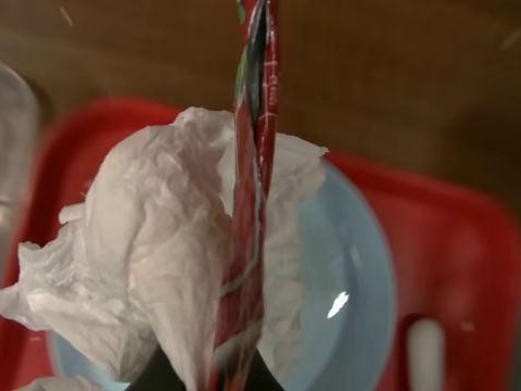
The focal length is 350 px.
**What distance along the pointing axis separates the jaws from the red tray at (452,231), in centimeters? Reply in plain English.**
The remaining forward travel before the fingers are even with the red tray at (452,231) is 10.4 cm.

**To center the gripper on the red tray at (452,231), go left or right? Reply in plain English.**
To bring the tool in line with the red tray at (452,231), nudge it right.

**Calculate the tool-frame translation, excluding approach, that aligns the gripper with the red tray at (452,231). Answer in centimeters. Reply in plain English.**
Aligning the claw with the red tray at (452,231) in the gripper's own frame takes 14.2 cm right and 3.6 cm down.

